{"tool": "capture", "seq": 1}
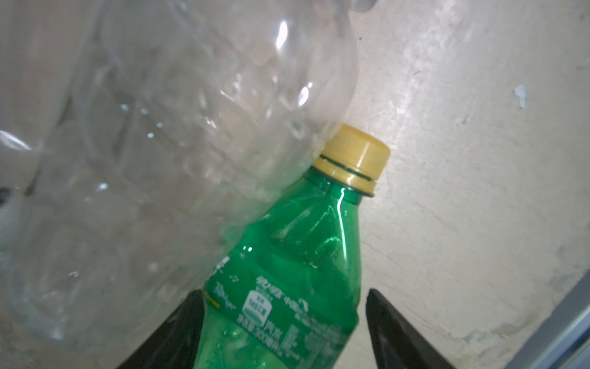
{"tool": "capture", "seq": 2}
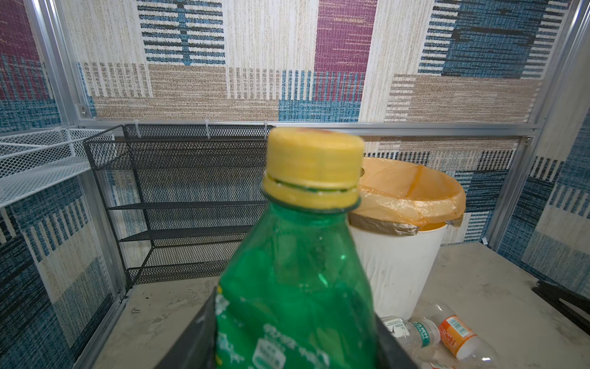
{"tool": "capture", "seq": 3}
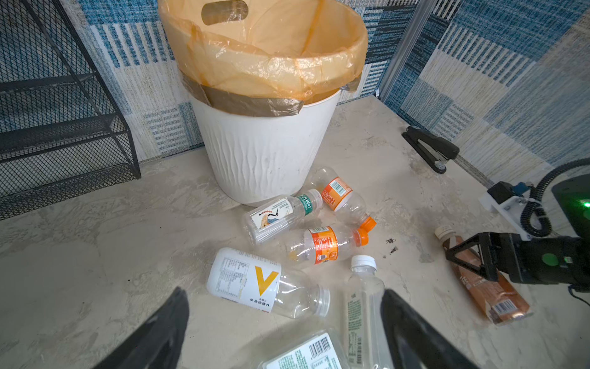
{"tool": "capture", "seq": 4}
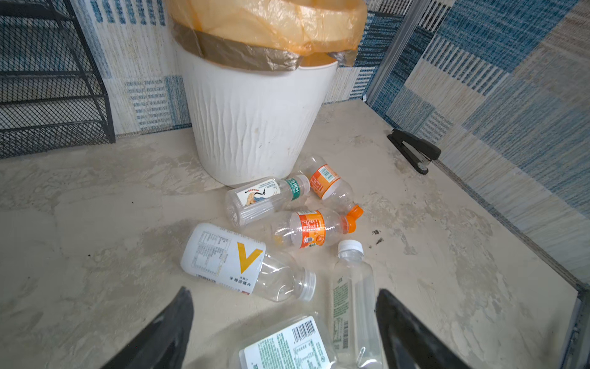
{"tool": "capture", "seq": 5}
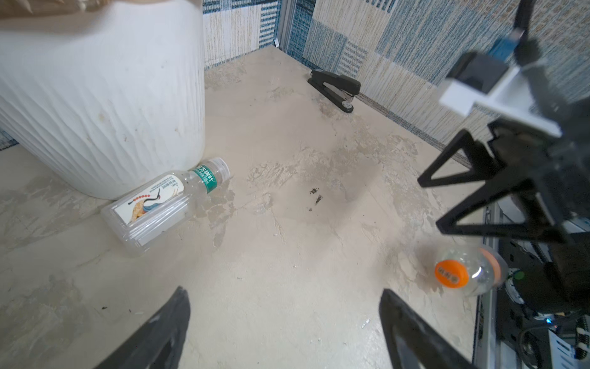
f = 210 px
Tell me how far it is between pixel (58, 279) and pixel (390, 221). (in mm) Around 486 millimeters
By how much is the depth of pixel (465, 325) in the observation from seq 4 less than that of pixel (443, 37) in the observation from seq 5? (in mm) 107 millimeters
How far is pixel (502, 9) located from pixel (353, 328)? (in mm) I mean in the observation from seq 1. Around 127 millimeters
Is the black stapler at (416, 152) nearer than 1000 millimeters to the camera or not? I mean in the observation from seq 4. Yes
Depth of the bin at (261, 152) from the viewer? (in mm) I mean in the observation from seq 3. Around 304 millimeters
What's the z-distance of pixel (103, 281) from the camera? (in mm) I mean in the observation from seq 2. Around 506 millimeters
